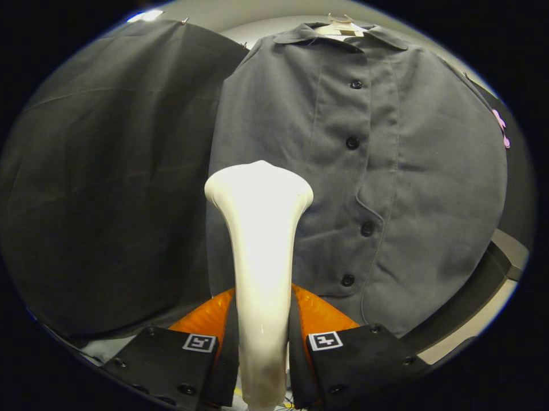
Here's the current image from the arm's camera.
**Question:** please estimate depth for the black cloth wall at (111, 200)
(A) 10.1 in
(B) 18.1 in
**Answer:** B

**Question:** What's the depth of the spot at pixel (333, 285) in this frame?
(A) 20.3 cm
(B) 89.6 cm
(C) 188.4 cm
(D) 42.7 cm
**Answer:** A

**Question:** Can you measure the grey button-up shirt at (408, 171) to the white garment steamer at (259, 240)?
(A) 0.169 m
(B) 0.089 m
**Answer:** A

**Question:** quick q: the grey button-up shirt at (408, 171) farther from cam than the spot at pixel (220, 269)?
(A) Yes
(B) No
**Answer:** B

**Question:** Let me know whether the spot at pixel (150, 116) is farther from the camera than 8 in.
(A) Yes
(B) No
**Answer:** A

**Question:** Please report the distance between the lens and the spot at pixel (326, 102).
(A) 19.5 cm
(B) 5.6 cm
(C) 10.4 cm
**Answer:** A

